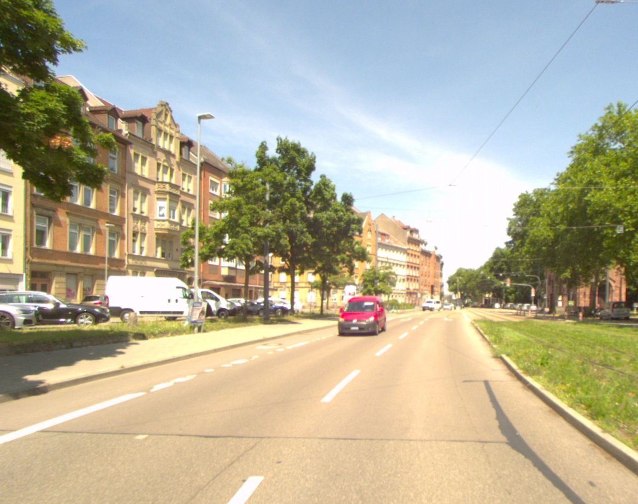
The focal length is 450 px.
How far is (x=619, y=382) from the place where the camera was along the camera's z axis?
23.6 ft

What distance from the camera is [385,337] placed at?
61.8 ft

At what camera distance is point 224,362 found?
41.7 ft

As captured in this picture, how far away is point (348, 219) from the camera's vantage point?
2896cm

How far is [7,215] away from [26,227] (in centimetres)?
143

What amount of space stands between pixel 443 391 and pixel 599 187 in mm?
30548

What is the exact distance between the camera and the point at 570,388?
642 centimetres

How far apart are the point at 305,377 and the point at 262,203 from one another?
17.2m

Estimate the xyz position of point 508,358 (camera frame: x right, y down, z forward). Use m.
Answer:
(4.64, 2.58, 10.34)

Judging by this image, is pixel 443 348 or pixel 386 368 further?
pixel 443 348

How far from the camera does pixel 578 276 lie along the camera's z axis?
232 ft

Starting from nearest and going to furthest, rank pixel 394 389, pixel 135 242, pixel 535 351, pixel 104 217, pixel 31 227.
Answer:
1. pixel 394 389
2. pixel 535 351
3. pixel 31 227
4. pixel 104 217
5. pixel 135 242

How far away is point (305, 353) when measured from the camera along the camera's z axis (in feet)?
46.6

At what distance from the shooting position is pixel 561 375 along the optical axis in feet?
25.6

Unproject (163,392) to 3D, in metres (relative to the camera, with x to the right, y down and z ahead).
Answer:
(-2.83, 2.65, 8.59)

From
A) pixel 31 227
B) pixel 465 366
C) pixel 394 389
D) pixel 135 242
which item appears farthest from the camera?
pixel 135 242

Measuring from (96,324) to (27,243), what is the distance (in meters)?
17.5

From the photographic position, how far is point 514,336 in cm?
1617

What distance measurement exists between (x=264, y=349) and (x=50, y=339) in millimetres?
6269

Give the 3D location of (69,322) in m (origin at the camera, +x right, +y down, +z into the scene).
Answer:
(-9.39, 2.81, 18.44)

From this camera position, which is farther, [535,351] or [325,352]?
[325,352]

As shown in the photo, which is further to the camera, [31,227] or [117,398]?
[31,227]

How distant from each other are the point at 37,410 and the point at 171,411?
2245mm
